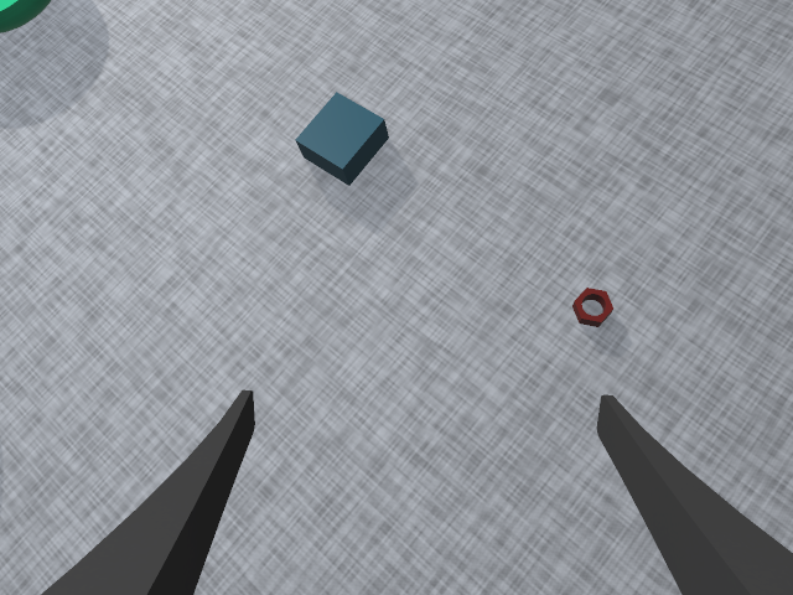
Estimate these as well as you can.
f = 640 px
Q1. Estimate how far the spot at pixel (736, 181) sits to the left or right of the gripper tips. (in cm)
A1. right by 13.1 cm

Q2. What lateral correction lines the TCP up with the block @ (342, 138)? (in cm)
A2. left by 3.1 cm

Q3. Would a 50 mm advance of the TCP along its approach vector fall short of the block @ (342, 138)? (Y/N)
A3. Y

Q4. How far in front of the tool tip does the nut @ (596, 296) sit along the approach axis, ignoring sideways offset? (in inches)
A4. 3.4 in

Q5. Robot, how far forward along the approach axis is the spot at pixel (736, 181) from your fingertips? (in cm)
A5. 11.3 cm

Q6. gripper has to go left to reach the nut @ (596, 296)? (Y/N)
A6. N

